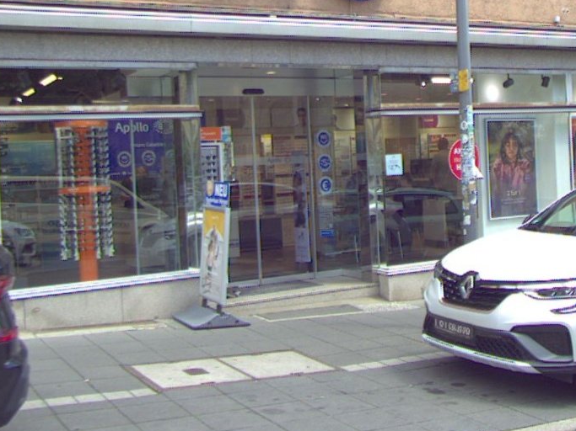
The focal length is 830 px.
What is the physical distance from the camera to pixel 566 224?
6762 mm

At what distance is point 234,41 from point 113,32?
4.53ft

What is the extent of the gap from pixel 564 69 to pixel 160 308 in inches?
266

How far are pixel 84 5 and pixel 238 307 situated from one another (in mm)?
3562

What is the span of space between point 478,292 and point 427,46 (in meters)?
5.14

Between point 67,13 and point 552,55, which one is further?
point 552,55

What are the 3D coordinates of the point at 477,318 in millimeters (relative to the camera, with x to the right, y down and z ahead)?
(1359, 703, 5906)

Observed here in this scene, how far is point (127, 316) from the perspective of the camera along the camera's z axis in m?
8.73

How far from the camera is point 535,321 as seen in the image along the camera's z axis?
578 cm

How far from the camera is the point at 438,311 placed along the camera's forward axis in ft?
20.9

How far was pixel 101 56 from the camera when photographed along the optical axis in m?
8.61

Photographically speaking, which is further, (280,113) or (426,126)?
(426,126)

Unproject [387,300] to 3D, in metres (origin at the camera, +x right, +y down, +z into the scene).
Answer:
(1.19, 0.97, 9.89)

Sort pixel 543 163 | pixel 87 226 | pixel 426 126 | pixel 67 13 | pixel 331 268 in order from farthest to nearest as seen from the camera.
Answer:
pixel 426 126, pixel 543 163, pixel 331 268, pixel 87 226, pixel 67 13

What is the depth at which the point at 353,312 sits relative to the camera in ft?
29.5

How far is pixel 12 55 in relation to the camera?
8205 mm

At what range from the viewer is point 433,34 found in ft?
34.0

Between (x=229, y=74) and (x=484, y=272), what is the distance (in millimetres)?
5393

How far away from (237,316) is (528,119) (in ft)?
19.3

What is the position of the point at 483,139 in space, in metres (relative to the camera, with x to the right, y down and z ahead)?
(2.83, -1.06, 11.83)

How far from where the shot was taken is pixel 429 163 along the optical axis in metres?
16.1

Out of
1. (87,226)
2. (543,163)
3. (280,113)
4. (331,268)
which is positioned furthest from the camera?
(280,113)

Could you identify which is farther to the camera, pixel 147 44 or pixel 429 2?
pixel 429 2
